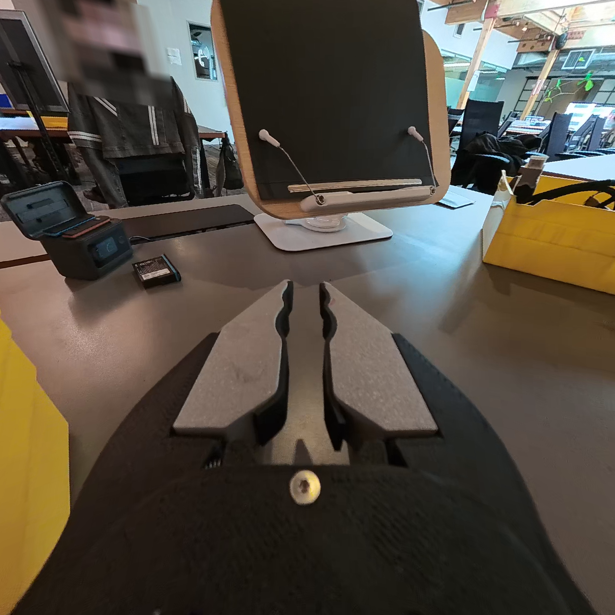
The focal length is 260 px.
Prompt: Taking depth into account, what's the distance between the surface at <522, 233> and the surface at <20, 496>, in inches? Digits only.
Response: 20.1

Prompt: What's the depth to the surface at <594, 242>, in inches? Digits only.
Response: 12.7

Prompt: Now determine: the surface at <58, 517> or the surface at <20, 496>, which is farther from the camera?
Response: surface at <58, 517>

